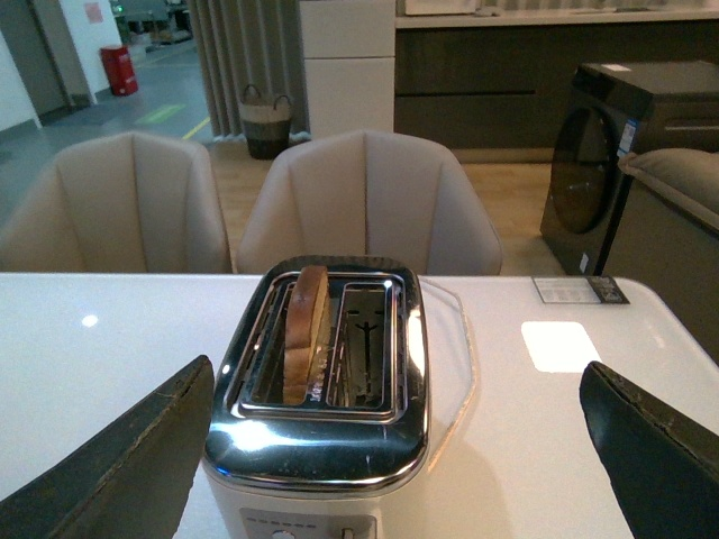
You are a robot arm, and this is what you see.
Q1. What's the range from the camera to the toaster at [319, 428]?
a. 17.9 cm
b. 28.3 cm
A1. b

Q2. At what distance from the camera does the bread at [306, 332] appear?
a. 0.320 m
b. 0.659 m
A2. a

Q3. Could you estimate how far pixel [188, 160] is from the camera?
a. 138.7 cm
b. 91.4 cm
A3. b

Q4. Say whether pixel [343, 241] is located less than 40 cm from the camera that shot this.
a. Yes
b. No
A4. b

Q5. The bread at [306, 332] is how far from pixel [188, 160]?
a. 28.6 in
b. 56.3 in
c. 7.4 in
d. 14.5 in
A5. a

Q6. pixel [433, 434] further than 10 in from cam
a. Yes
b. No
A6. a

